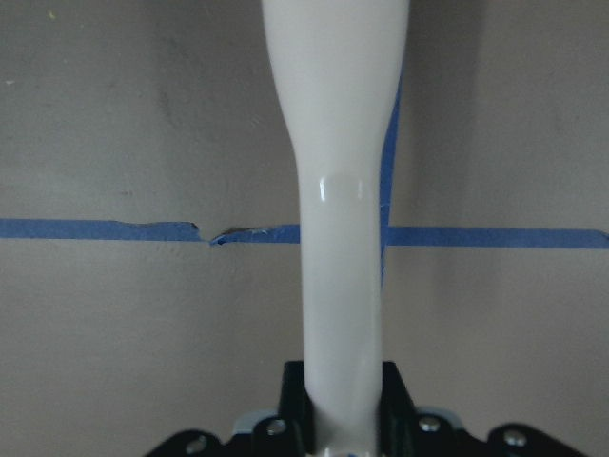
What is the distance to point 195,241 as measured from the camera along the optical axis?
210mm

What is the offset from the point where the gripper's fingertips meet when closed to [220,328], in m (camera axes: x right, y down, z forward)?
(-0.057, -0.006, 0.070)

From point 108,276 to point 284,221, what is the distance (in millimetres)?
93

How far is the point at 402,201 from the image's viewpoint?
199 mm

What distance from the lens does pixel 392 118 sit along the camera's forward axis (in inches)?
7.18

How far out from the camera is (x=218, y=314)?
0.227 m

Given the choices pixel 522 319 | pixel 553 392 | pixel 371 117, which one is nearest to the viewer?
pixel 371 117

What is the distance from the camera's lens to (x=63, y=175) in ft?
0.647

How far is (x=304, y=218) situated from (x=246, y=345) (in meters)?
0.128

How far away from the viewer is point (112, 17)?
0.170 m

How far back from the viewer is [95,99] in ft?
0.601

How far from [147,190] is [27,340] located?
11.6 cm

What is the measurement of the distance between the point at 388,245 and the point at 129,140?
125mm

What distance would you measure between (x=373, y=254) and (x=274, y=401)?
6.22 inches

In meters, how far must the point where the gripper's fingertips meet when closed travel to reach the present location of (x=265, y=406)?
0.107

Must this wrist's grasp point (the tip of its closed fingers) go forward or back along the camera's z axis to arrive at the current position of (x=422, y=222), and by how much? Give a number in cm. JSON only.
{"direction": "forward", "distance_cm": 4.2}

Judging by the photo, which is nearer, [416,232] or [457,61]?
[457,61]

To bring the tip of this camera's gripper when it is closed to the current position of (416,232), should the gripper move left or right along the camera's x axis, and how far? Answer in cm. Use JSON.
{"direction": "right", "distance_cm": 3.9}

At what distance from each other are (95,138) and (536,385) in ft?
0.840

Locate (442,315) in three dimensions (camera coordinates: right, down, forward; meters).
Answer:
(0.070, 0.043, 0.224)

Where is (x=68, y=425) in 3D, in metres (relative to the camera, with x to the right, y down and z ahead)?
(-0.141, 0.116, 0.262)

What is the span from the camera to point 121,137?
0.190 m

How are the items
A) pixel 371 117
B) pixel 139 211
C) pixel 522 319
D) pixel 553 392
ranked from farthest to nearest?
1. pixel 553 392
2. pixel 522 319
3. pixel 139 211
4. pixel 371 117

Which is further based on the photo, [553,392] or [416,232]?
[553,392]

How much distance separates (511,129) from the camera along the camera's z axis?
185 mm

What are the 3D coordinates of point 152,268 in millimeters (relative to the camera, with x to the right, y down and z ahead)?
(-75, 19, 216)
